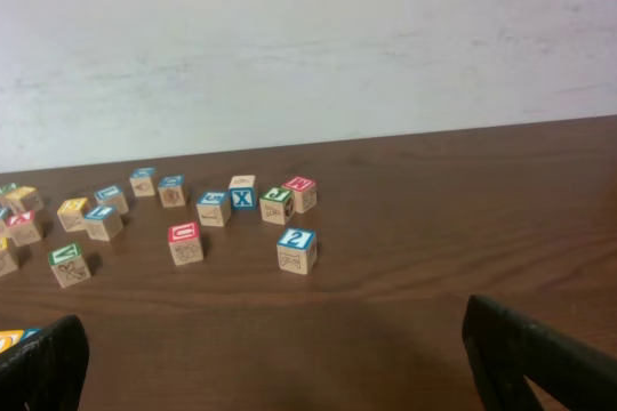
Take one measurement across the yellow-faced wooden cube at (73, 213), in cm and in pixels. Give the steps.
Physical size ≈ 3.9 cm
Edge pixels: (72, 199), (76, 229)
Apparent size = sqrt((76 - 72)^2 + (229 - 199)^2) = 30 px
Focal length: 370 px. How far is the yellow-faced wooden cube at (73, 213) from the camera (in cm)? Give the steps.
Depth = focal length * physical size / apparent size = 370 * 3.9 / 30 = 48.1 cm
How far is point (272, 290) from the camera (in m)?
0.339
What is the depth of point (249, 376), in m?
0.269
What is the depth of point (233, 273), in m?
0.365
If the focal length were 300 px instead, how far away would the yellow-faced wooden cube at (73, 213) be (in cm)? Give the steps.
Depth = focal length * physical size / apparent size = 300 * 3.9 / 30 = 39.0 cm
